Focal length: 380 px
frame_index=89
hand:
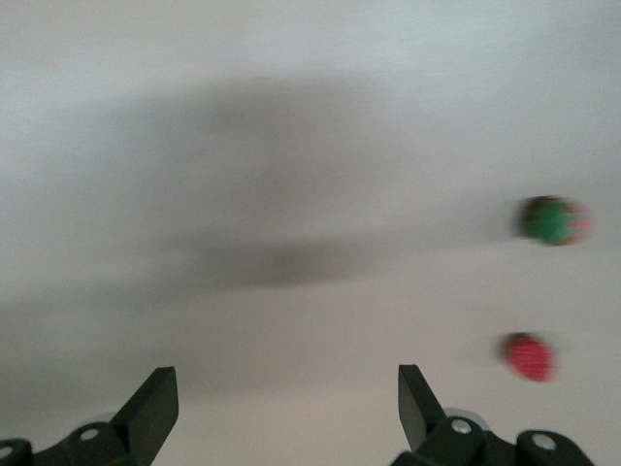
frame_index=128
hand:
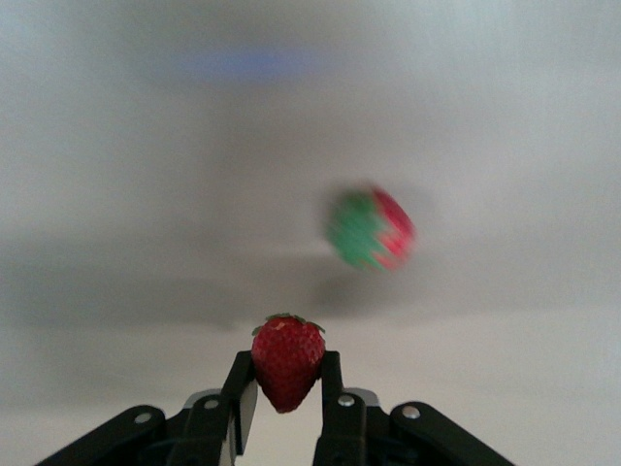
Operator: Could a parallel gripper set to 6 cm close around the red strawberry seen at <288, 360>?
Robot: yes
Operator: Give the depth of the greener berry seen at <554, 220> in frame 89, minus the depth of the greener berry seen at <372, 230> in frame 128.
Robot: 8.4 cm
